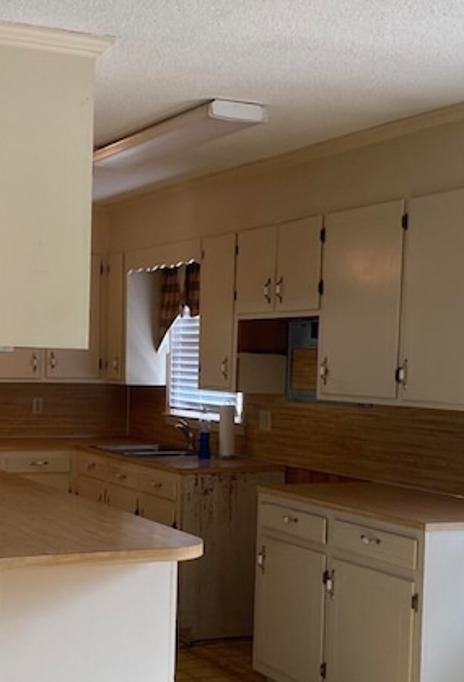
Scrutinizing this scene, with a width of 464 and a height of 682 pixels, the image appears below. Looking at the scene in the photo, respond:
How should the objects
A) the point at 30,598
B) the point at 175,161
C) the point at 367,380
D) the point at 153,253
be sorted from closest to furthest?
the point at 30,598 < the point at 367,380 < the point at 175,161 < the point at 153,253

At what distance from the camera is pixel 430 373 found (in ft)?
14.4

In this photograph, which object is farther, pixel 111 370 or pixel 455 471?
pixel 111 370

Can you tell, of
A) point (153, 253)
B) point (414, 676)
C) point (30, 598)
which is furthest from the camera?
point (153, 253)

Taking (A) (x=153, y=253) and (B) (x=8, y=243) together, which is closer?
(B) (x=8, y=243)

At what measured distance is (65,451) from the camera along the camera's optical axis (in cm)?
697

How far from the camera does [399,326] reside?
4552 millimetres

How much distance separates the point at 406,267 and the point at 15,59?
6.05 ft

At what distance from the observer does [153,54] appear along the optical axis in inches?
147

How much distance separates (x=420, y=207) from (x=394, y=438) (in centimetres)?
115

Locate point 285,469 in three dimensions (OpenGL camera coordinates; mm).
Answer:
(285, -688, -5928)

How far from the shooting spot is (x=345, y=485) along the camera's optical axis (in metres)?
4.91

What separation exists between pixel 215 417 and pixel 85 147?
331cm

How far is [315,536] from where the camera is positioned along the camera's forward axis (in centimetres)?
454

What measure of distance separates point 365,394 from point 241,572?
157 cm

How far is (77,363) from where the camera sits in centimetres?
721

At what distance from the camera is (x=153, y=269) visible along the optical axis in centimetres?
685

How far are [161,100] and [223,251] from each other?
1.54m

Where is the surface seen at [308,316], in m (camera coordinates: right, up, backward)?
(0.35, 0.11, -5.20)

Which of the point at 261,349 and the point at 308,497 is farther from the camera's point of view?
the point at 261,349

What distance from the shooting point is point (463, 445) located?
4.72 meters

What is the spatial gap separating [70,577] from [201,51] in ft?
5.71

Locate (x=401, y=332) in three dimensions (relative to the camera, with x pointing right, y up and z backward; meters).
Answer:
(0.67, 0.03, -4.54)
